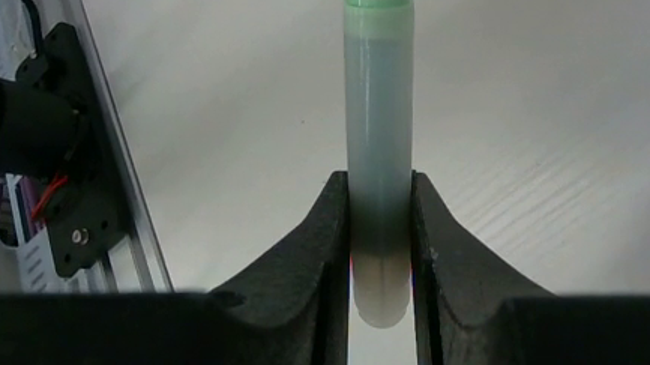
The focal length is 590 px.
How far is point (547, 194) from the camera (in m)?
0.259
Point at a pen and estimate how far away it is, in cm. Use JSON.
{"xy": [380, 12], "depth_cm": 10.9}
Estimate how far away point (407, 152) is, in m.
0.125
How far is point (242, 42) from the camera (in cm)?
37.7
